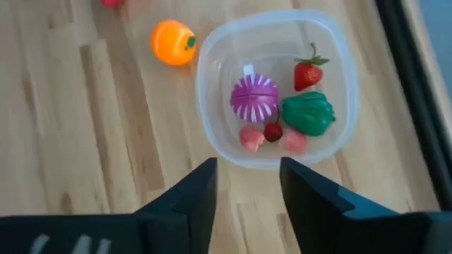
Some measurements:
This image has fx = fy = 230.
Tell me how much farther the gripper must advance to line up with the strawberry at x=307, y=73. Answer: Around 166 mm
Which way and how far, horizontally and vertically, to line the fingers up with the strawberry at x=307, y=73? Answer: Right: 73 mm, up: 24 mm
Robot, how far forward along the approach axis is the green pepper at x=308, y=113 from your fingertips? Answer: Around 142 mm
